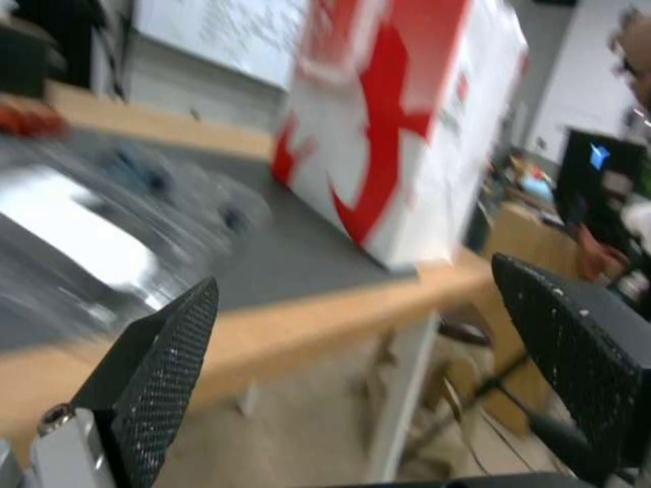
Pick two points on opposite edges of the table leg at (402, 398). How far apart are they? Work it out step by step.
True size: about 7.2 cm
Opposite edges: (387, 394), (417, 402)
Size in pixels = sqrt((417 - 387)^2 + (402 - 394)^2) = 31 px
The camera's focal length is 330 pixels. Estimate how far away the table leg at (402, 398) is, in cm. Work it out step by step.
Distance = focal length * true size / size in pixels = 330 * 7.2 / 31 = 76.6 cm
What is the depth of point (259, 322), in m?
0.248
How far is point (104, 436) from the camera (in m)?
0.067
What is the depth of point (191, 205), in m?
0.370
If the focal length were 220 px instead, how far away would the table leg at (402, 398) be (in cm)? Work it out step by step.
Distance = focal length * true size / size in pixels = 220 * 7.2 / 31 = 51.1 cm
